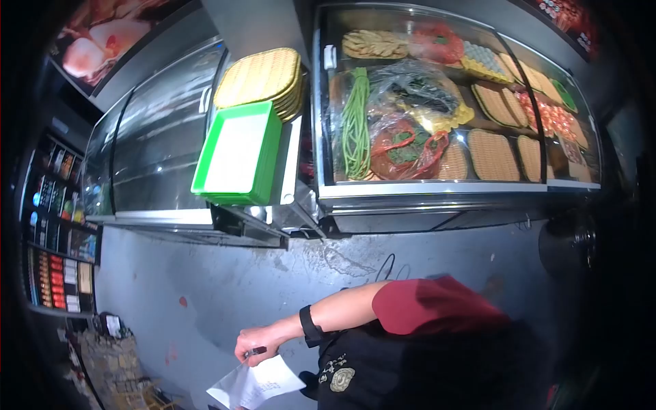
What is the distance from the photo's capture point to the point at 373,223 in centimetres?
141.3

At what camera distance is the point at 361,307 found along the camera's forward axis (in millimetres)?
341

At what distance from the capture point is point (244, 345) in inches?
12.91

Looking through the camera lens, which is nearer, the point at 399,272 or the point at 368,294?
the point at 368,294

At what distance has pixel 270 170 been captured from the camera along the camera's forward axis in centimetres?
58.2

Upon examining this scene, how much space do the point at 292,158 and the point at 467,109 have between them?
731 millimetres

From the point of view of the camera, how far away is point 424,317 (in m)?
0.212

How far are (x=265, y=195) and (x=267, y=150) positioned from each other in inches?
5.00

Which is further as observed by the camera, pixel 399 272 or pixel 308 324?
pixel 399 272

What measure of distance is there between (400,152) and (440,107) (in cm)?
25.6

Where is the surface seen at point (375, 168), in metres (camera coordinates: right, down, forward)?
(0.152, -0.133, 0.720)

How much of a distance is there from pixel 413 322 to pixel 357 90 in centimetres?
78.7

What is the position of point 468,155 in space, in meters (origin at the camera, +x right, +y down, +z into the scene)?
(0.616, -0.230, 0.782)

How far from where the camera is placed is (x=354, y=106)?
731 mm

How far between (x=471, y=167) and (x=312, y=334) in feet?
2.908

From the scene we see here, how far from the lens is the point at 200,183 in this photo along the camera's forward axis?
50.6cm

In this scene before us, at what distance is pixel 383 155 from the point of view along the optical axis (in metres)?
0.671

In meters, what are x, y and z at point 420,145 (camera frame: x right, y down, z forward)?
(0.301, -0.207, 0.647)

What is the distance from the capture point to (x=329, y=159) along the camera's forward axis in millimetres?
632

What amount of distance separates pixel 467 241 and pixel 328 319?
135.3 cm
